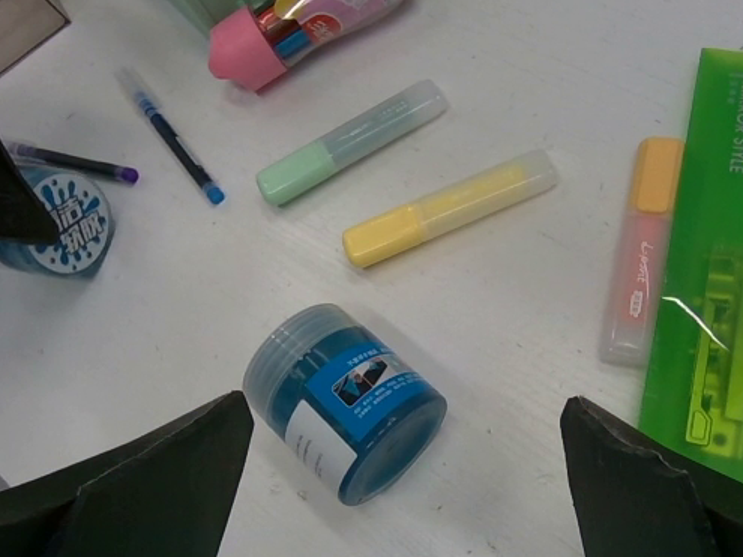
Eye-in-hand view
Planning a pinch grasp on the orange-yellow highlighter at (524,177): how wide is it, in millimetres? 22 mm.
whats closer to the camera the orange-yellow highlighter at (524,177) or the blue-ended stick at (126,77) The orange-yellow highlighter.
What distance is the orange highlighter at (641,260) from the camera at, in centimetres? 27.9 cm.
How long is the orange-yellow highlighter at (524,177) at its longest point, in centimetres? 11.6 cm.
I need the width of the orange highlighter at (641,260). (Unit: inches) 0.8 in.
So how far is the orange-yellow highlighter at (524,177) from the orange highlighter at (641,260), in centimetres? 7.5 cm.
